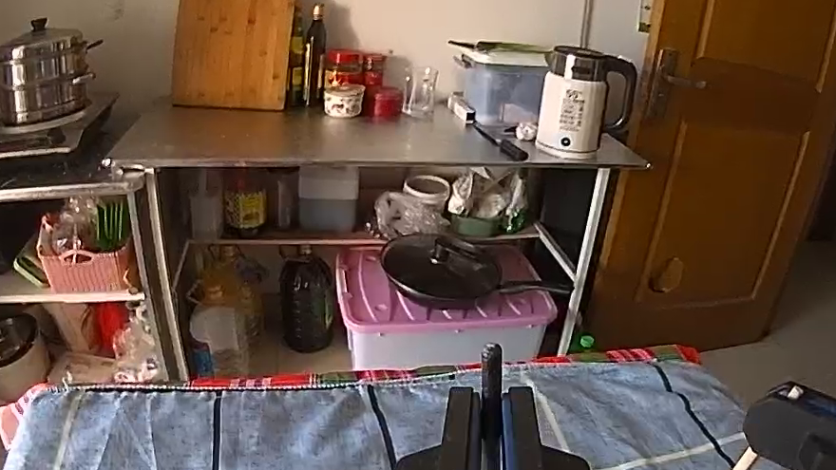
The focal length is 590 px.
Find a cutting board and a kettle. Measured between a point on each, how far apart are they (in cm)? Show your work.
Cutting board: at (235, 14), depth: about 126.8 cm
Kettle: at (573, 125), depth: about 125.8 cm
Offset in the image plane: about 87.6 cm
Depth offset = 126.8 - 125.8 = 1.0 cm
Straight-line distance = sqrt(offset in the image plane^2 + depth offset^2) = sqrt(87.6^2 + 1.0^2) = 87.6 cm
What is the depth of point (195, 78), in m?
1.30
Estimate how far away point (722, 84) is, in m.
1.44
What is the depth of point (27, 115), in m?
0.95
